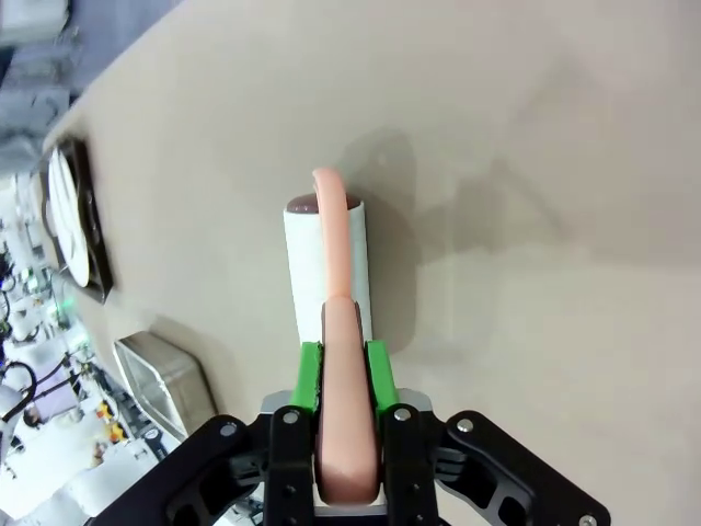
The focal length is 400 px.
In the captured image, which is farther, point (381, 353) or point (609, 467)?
point (609, 467)

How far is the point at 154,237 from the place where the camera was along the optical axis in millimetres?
411

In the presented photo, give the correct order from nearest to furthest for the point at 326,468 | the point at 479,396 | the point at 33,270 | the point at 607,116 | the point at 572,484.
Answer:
the point at 572,484
the point at 326,468
the point at 607,116
the point at 479,396
the point at 33,270

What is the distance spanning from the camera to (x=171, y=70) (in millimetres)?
301

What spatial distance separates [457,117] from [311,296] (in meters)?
0.117

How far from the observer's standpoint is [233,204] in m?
0.304

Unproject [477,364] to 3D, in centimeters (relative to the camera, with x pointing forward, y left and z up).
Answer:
(22.1, -7.3, -5.6)

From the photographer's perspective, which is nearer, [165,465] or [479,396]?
[165,465]

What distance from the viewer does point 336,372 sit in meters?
0.127

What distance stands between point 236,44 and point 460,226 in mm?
204

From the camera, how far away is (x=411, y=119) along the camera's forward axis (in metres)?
0.195

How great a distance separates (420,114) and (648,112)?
0.114m

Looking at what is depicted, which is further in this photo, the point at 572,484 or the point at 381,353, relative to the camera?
the point at 381,353

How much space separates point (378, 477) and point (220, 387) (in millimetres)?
379

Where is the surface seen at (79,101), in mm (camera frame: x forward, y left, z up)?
(469, 421, 259)

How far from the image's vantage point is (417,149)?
199mm

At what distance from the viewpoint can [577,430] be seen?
193mm

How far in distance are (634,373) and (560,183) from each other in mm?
106

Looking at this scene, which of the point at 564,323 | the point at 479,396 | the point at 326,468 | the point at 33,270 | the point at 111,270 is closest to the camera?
the point at 326,468

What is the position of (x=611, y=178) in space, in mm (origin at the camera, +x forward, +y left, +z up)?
(146, -115, 40)

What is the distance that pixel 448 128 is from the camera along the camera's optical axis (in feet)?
0.607

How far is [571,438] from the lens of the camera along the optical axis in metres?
0.196
